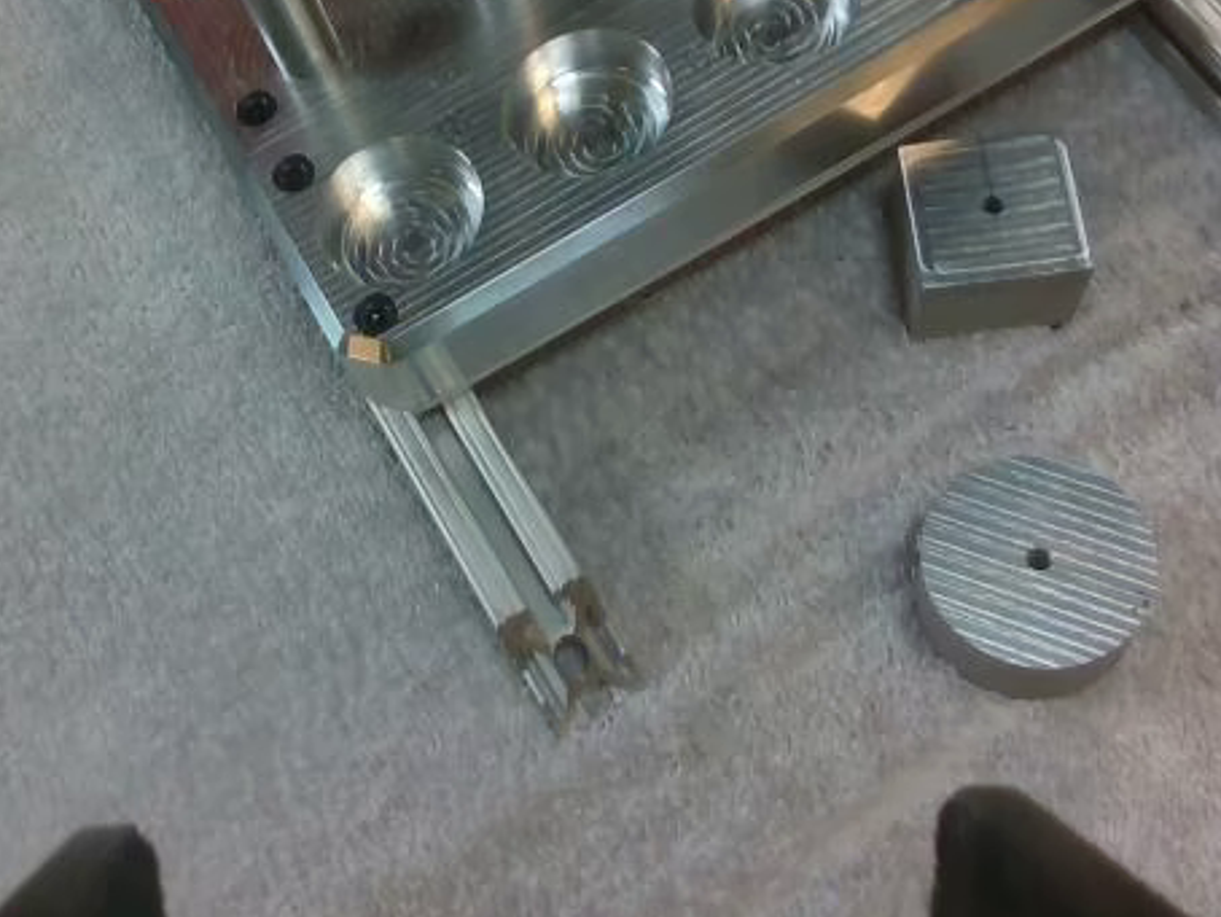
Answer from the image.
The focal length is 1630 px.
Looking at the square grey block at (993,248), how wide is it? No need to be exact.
4 cm
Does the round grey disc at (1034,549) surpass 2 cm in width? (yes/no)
yes
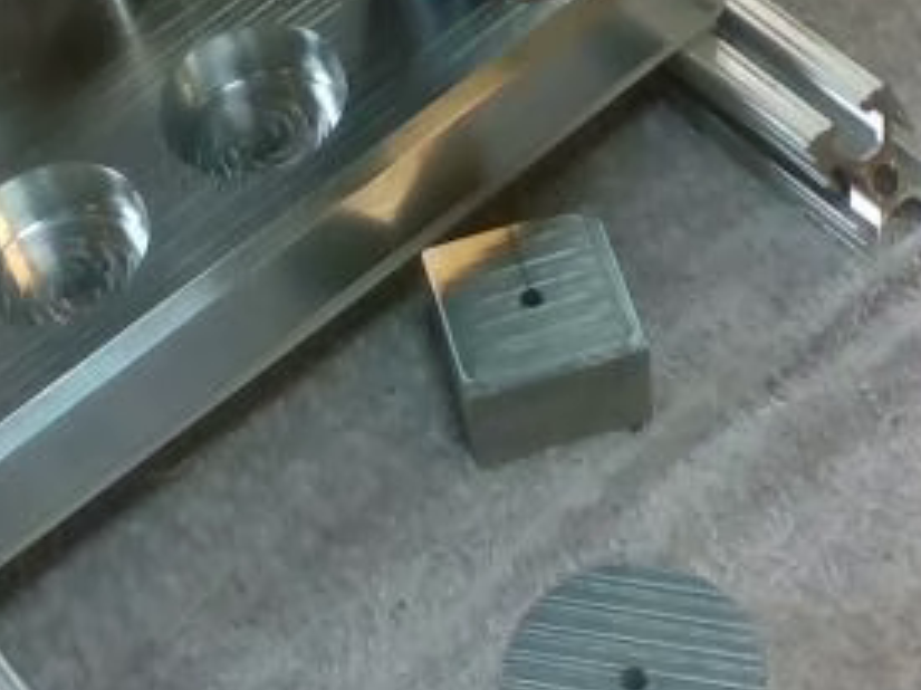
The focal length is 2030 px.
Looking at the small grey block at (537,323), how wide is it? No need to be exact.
4 cm
